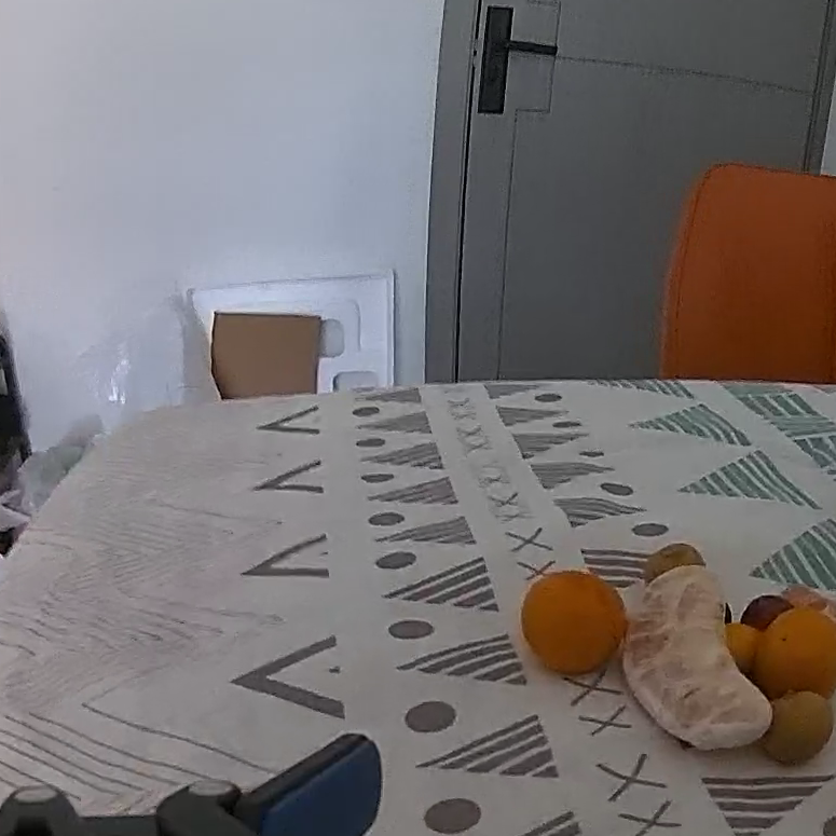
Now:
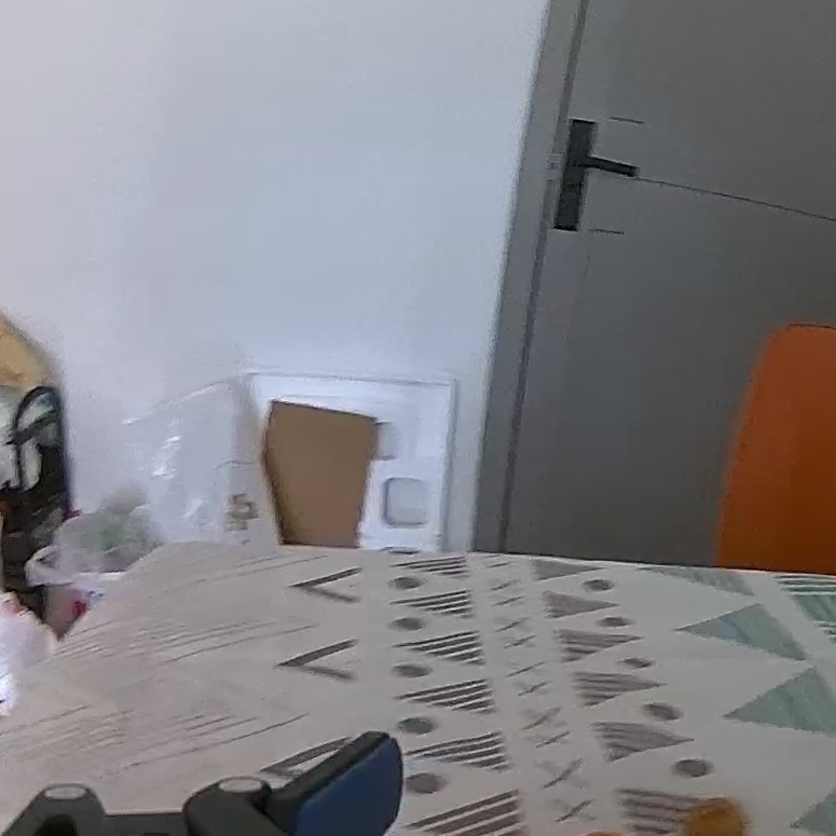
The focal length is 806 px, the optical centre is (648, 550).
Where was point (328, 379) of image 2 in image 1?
[269, 285]
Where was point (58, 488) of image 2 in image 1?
[15, 431]
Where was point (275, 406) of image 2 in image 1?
[219, 317]
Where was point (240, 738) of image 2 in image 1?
[220, 549]
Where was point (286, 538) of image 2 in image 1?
hidden
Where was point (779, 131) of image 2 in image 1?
[696, 2]
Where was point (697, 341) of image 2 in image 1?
[630, 210]
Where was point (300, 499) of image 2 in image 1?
hidden
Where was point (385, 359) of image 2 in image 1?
[323, 259]
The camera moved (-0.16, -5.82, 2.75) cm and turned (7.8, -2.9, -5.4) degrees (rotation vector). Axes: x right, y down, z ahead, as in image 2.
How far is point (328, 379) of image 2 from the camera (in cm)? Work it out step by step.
Same point in image 1: (269, 285)
Lens distortion: too large to triangulate
Estimated depth ≈ 157.9 cm
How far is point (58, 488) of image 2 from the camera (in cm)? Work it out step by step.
Same point in image 1: (15, 431)
Lens distortion: too large to triangulate
Estimated depth ≈ 146.3 cm
